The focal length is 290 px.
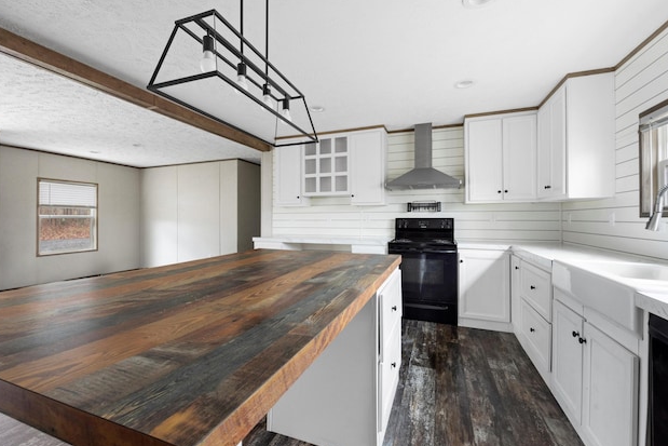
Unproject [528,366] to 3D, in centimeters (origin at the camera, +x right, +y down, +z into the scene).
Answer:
(162, 120, 243)

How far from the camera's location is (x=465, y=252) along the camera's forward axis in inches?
128

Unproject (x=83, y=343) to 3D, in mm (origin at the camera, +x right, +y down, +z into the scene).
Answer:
(-546, 263, 625)

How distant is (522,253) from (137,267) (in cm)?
800

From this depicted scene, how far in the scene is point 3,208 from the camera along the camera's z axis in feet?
16.1

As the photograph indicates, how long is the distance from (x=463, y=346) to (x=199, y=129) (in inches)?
165

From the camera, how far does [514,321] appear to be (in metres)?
3.02

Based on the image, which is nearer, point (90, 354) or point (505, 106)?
point (90, 354)

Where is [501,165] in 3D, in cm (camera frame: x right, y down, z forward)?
(195, -67, 340)

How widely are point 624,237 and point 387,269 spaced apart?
2.10 metres

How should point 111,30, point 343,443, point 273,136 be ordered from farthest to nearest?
1. point 273,136
2. point 111,30
3. point 343,443

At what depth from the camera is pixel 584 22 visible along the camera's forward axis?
193cm

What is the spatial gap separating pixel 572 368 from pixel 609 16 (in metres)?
2.21

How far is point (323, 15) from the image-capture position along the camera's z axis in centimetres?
187

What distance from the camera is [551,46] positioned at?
2.19 metres

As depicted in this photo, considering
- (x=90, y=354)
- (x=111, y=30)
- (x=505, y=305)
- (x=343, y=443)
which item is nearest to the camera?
(x=90, y=354)

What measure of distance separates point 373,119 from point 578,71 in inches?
78.8

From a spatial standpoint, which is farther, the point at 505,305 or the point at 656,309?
the point at 505,305

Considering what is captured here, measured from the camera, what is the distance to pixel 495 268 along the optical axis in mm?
3166

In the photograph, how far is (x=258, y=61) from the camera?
238 cm

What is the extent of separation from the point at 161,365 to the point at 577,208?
151 inches

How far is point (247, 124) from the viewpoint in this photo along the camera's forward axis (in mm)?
3976

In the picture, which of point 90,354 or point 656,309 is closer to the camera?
point 90,354
